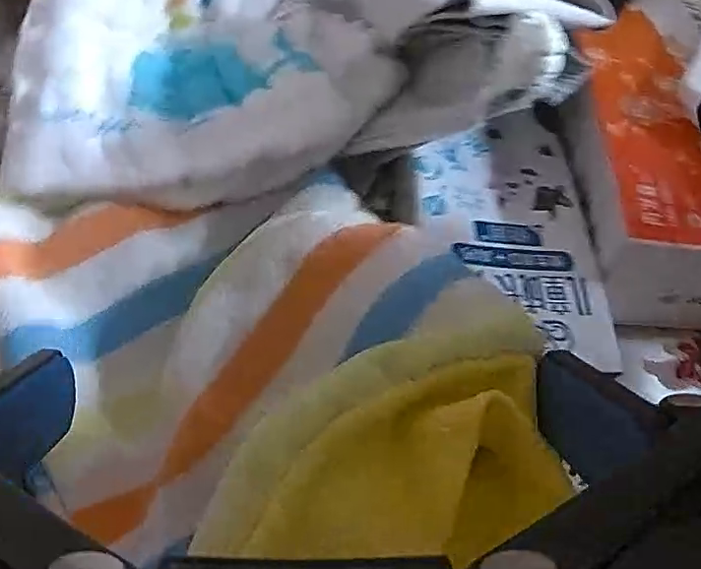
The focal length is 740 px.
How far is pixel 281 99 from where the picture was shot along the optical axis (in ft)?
0.672

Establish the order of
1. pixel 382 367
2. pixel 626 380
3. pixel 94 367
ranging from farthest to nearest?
pixel 626 380 → pixel 94 367 → pixel 382 367

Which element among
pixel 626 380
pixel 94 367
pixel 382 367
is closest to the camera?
pixel 382 367

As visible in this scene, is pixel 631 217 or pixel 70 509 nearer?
pixel 70 509

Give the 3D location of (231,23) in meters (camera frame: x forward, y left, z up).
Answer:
(0.239, 0.040, 0.089)

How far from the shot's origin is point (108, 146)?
0.645 ft

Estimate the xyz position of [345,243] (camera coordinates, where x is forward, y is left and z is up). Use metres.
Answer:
(0.177, 0.001, 0.010)

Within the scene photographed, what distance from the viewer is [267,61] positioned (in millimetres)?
216

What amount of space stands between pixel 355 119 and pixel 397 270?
5.7 cm

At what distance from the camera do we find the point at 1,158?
0.637 ft

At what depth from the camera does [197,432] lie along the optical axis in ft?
0.544

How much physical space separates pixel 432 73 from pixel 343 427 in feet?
0.352

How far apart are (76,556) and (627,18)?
0.802 feet

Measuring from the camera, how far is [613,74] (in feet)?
0.717

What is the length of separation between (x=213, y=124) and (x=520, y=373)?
0.371ft

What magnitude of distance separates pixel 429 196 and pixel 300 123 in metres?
0.041

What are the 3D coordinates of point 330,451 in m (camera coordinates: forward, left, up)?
(0.136, 0.004, -0.031)

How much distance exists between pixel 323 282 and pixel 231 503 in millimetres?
60

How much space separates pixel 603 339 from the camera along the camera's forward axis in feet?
0.608

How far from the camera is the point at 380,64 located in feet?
0.679

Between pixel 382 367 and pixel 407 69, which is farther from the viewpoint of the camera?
pixel 407 69

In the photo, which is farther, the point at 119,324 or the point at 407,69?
the point at 407,69

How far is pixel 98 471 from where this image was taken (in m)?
0.161
